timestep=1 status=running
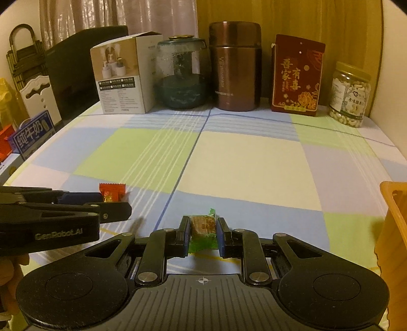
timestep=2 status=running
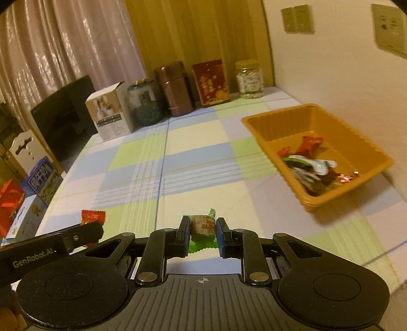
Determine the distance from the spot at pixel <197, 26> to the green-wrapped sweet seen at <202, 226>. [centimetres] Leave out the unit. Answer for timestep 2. 72
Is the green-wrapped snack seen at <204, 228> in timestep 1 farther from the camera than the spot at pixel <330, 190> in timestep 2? Nope.
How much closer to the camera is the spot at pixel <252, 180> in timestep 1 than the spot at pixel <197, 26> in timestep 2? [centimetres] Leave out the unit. 32
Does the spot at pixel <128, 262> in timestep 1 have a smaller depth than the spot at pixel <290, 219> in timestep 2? Yep.
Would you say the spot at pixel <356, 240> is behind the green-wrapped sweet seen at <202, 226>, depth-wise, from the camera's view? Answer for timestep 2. Yep.
